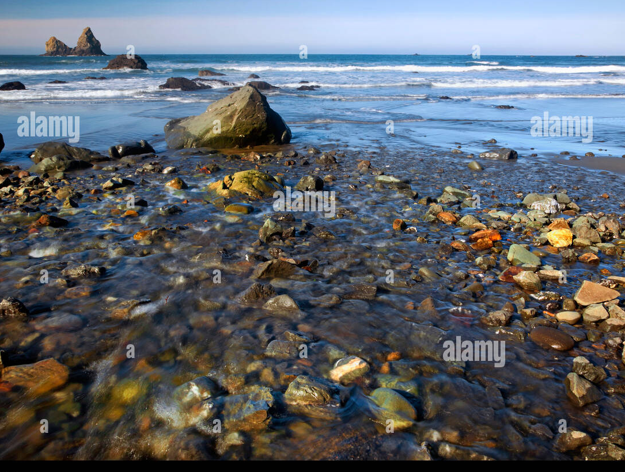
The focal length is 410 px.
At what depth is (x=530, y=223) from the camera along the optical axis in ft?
20.1

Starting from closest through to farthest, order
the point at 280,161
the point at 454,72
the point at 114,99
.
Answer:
the point at 280,161 < the point at 114,99 < the point at 454,72

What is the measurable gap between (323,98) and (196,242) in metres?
19.2

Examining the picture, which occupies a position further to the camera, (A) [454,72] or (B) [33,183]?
(A) [454,72]

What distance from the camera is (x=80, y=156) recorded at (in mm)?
9516

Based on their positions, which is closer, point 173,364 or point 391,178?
point 173,364

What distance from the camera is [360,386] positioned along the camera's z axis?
3.09m

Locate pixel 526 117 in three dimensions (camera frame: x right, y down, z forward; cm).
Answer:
(870, -482, 1684)

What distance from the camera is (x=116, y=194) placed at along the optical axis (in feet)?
24.2

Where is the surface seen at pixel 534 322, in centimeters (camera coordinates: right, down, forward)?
(206, 80, 389)

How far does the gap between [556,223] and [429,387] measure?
3.99 m

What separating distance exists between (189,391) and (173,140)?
972 centimetres

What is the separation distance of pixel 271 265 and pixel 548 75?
50.5 m

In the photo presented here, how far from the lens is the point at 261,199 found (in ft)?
23.7

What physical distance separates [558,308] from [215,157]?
8.49 m

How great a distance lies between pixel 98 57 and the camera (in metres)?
73.6

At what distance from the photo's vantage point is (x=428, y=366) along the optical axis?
334 cm

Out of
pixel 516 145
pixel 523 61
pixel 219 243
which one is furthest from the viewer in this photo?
pixel 523 61

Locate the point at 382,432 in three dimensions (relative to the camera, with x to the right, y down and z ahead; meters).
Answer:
(0.45, 1.27, 2.70)

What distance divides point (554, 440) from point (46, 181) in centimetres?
890

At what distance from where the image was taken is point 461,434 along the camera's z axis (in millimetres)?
2713

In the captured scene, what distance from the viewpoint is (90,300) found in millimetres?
4088
